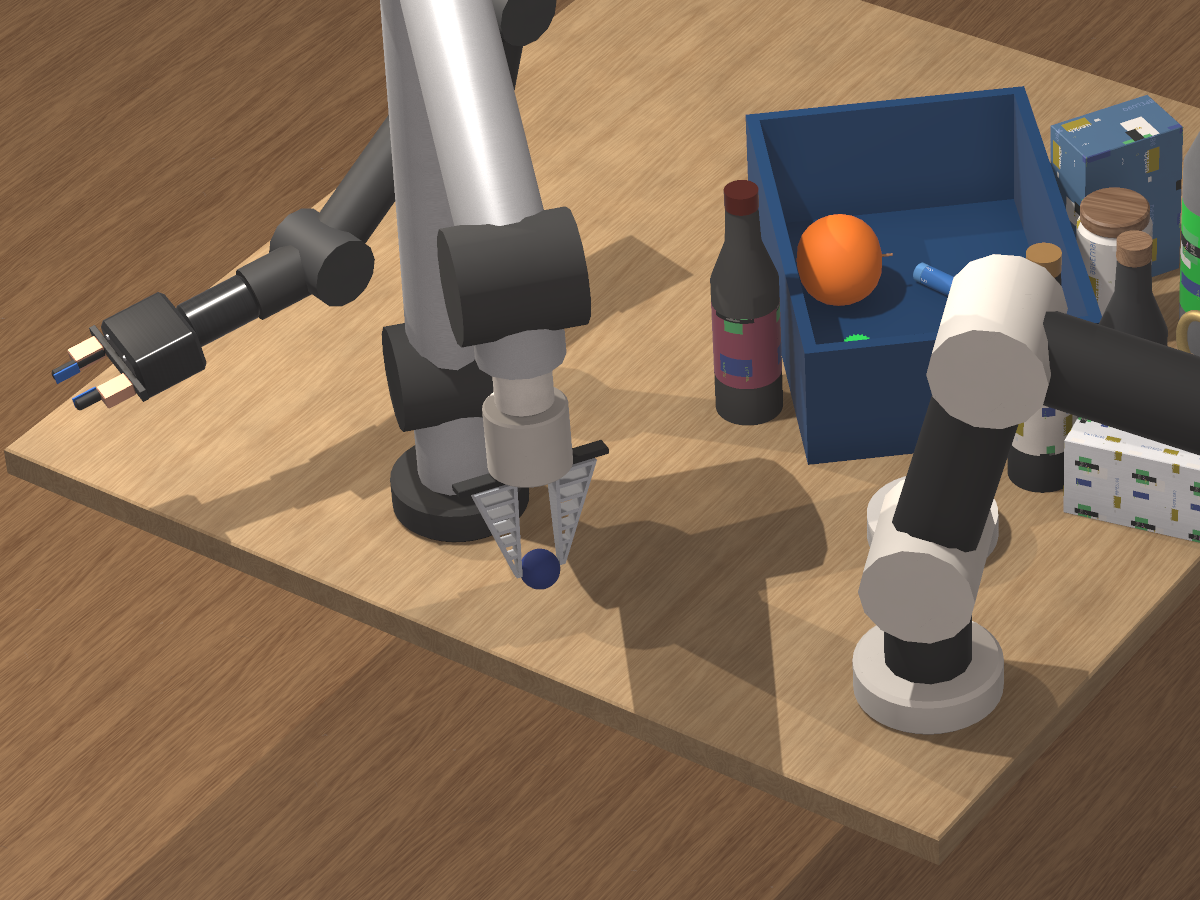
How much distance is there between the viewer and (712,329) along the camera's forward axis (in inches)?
161.41

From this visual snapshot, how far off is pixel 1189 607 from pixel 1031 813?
1.230ft

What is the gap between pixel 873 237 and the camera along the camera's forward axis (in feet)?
13.87

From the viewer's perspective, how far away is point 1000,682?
3.80m

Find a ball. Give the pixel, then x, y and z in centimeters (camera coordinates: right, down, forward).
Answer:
(540, 569), at (-4.6, 9.3, 365.5)

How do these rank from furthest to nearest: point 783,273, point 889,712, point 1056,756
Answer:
point 1056,756
point 783,273
point 889,712

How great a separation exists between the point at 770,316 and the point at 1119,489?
34.4 centimetres

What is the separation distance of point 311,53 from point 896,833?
2.51 metres

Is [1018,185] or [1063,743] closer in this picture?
[1018,185]

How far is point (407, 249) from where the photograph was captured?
386.1 cm

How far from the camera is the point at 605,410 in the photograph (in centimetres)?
415.9

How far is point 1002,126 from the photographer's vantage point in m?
4.34

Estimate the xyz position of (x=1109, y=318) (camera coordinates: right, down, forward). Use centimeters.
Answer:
(43.1, -11.1, 396.1)

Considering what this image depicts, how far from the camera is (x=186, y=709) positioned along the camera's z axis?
4976 millimetres

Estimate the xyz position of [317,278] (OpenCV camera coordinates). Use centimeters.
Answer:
(-23.7, -14.4, 392.6)

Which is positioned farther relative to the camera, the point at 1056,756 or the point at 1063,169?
the point at 1056,756

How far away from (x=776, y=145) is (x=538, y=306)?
0.87m

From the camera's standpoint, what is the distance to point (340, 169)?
5788 mm
